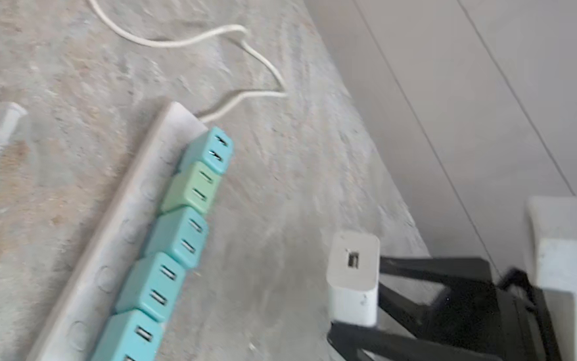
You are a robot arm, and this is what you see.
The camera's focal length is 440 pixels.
distance camera to point (x=248, y=311) ... 43 centimetres
depth of point (x=255, y=335) ... 43 centimetres
point (x=159, y=220) z distance from camera ... 34 centimetres
point-to-point distance point (x=449, y=73)–point (x=355, y=297) ... 54 centimetres
sensor-to-point (x=253, y=68) distance ... 57 centimetres
